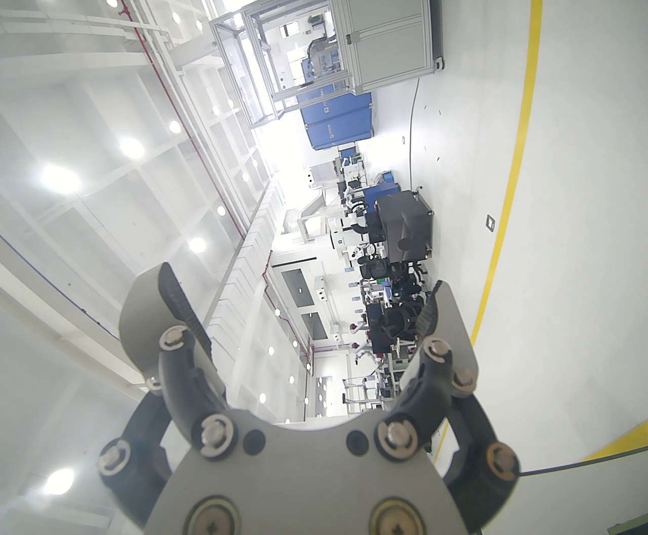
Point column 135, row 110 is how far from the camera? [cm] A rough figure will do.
About 433 cm.
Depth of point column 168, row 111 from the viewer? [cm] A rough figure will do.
About 491 cm.
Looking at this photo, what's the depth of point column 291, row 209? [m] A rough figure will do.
About 8.11 m.
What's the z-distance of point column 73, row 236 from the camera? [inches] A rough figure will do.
About 121 in.
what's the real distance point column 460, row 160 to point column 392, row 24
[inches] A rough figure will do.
About 46 in.
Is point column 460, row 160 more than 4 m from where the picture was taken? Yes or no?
No.
